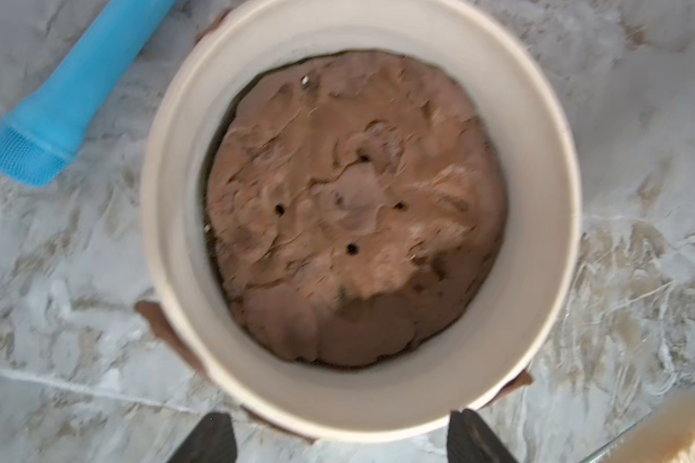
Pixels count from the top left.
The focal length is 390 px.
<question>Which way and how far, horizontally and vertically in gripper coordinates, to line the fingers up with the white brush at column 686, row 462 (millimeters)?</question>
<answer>Right: 158 millimeters and down: 89 millimeters.</answer>
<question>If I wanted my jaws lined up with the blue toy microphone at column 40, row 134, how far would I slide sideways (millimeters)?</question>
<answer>Left: 208 millimeters.</answer>
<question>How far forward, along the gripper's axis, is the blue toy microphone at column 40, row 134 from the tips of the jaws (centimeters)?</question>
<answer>19.9 centimeters.</answer>
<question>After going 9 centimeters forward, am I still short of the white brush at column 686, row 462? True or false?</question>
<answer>False.</answer>
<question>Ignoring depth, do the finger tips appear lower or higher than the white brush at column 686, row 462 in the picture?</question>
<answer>Higher.</answer>
